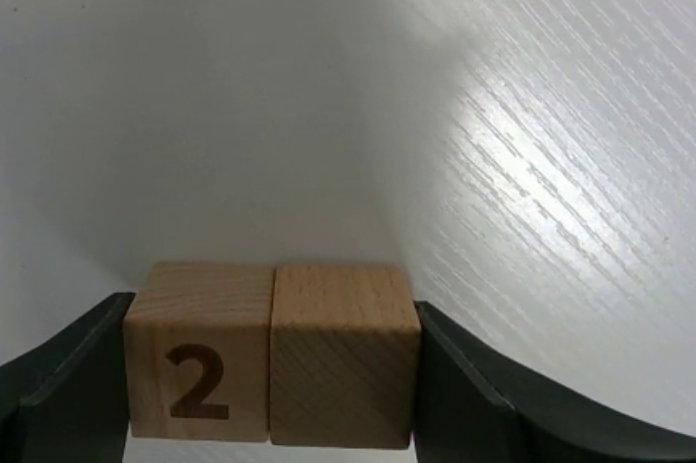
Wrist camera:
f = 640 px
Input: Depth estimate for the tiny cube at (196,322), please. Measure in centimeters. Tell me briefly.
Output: The distance between the lens and the tiny cube at (196,322) is 12.8 cm.
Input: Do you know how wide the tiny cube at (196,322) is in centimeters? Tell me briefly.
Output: Side to side, the width of the tiny cube at (196,322) is about 2.9 cm.
